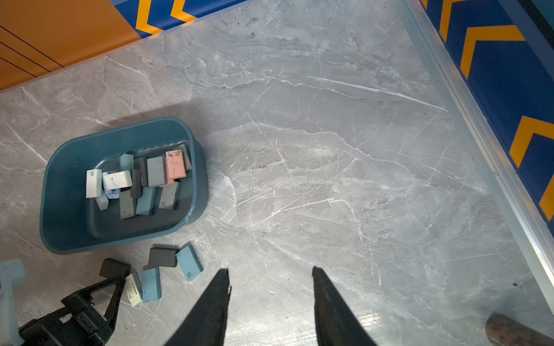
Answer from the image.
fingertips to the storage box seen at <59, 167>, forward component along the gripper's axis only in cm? about 21.6 cm
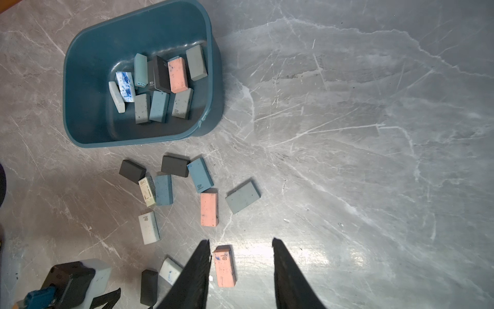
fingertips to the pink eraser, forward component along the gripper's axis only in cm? about 8.7 cm
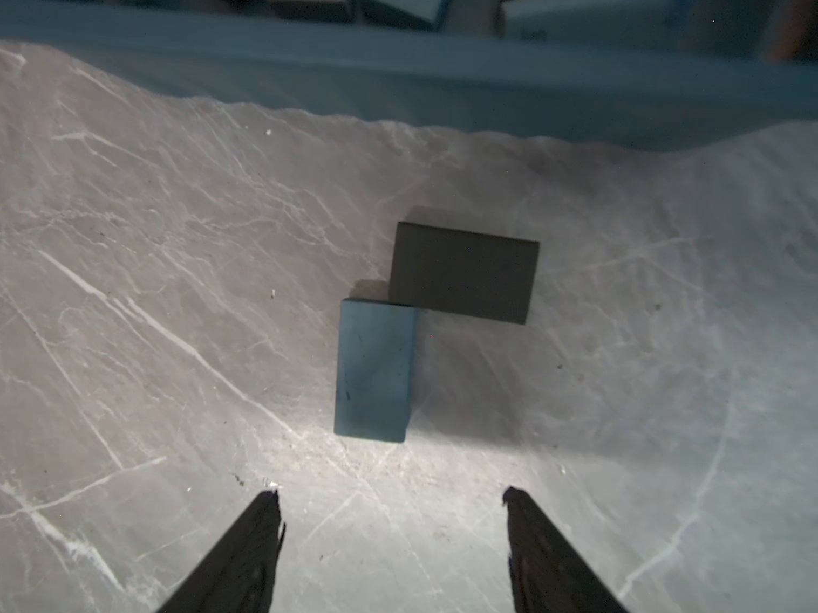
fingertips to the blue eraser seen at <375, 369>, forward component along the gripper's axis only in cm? about 3.6 cm
